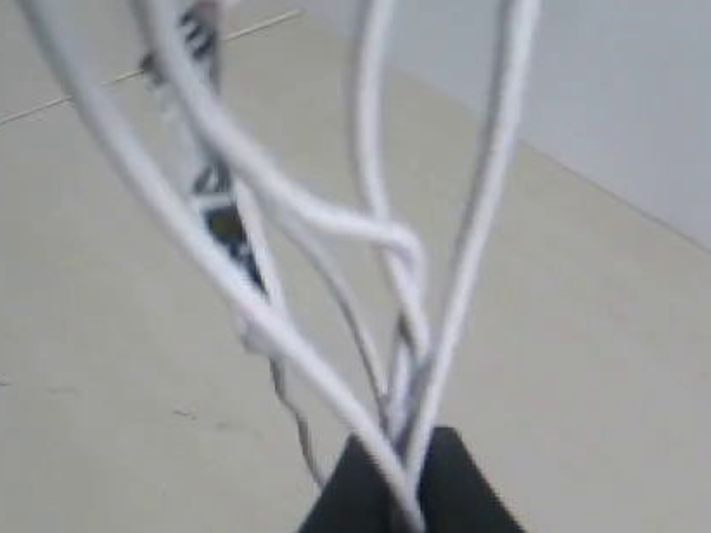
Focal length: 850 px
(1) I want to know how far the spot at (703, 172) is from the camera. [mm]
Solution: about 568 millimetres
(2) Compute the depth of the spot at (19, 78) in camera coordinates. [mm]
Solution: about 764 millimetres
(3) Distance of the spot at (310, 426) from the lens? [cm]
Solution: about 50 centimetres
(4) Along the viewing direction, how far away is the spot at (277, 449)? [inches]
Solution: about 19 inches
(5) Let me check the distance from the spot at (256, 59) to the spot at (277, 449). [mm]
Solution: about 418 millimetres
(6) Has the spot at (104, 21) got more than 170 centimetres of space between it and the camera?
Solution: no
